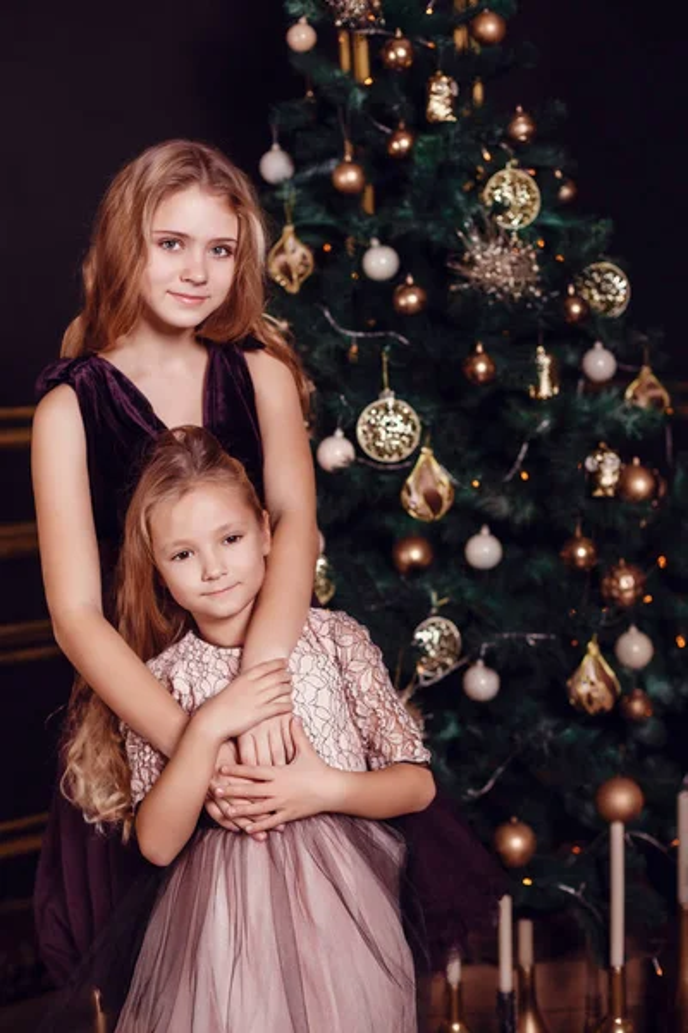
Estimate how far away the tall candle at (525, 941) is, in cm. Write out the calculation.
Edges: (525, 918), (525, 971)
True span ~ 10.1 cm
Apparent span = 971 - 918 = 53 px
Focal length ~ 1420 px
Distance from the camera = focal length * true span / apparent span = 1420 * 10.1 / 53 = 270.6 cm
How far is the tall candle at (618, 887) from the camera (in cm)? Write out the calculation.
Edges: (617, 821), (617, 971)
True span ~ 27.3 cm
Apparent span = 971 - 821 = 150 px
Distance from the camera = focal length * true span / apparent span = 1420 * 27.3 / 150 = 258.4 cm
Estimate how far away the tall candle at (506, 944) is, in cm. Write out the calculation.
Edges: (506, 894), (505, 993)
True span ~ 18.6 cm
Apparent span = sqrt((506 - 505)**2 + (993 - 894)**2) = 99 px
Distance from the camera = focal length * true span / apparent span = 1420 * 18.6 / 99 = 266.8 cm
